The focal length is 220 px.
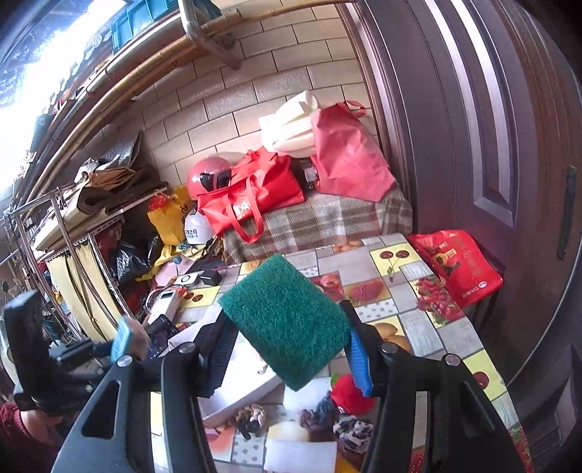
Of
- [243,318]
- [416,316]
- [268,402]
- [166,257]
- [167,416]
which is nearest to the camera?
[167,416]

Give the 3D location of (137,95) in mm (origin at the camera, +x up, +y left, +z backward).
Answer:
(895, 897, -876)

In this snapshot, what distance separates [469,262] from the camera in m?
0.549

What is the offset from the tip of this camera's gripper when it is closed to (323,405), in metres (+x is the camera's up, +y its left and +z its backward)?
(-0.190, -0.049, -0.128)

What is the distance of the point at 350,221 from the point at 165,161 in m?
1.050

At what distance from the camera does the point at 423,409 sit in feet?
0.724

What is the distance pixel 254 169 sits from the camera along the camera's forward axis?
2.566 ft

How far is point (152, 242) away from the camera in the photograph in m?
1.002

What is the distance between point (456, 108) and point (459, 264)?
1.690 ft

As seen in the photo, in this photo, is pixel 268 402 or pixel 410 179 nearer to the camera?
pixel 268 402

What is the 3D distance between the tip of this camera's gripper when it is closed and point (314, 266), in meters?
0.536

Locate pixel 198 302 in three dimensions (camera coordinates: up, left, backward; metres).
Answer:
(-0.175, 0.281, -0.646)

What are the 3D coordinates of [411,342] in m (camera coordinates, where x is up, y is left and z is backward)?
(-0.175, -0.224, -0.336)

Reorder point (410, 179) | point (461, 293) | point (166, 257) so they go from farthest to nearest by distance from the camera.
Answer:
point (166, 257) → point (410, 179) → point (461, 293)

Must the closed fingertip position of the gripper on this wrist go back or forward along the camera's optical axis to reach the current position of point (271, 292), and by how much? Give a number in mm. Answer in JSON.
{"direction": "back", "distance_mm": 25}

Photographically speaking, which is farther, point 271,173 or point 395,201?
point 271,173

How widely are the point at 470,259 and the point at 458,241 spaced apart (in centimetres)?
9.1

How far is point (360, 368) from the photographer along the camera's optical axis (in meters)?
0.073

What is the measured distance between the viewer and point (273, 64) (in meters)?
0.817

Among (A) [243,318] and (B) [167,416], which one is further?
(A) [243,318]

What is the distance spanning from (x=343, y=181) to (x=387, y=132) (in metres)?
0.313

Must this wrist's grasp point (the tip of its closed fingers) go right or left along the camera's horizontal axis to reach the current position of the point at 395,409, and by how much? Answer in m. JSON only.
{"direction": "right", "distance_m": 0.029}

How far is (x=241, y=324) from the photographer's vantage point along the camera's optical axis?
3.79 inches

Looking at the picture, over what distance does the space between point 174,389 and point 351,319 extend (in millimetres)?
79

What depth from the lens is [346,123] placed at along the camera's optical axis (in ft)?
2.237

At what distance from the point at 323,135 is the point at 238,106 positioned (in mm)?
560

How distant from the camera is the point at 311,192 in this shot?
88.5 centimetres
